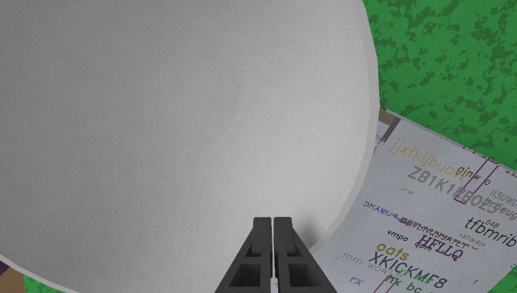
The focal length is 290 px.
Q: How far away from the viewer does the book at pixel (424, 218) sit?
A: Depth: 16.7 centimetres.
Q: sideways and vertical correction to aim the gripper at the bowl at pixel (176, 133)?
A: Needs 5.4 centimetres to the left and 1.9 centimetres up to point at the bowl at pixel (176, 133).
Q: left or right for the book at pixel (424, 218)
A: Right.
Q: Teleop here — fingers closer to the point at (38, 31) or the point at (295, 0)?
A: That would be the point at (295, 0).
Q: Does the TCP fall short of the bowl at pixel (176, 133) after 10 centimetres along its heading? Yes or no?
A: no
